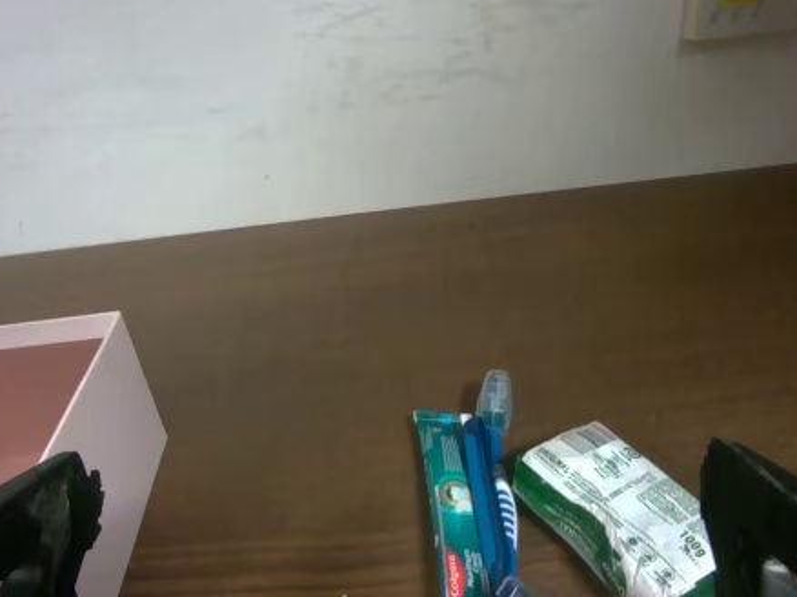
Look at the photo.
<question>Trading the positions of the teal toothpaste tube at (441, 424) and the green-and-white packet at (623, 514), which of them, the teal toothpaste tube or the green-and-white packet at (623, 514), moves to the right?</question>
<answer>The teal toothpaste tube.</answer>
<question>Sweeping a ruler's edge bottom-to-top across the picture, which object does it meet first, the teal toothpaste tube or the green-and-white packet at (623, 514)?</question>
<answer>The green-and-white packet.</answer>
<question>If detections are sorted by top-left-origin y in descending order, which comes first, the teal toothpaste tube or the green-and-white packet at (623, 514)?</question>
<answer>The green-and-white packet.</answer>
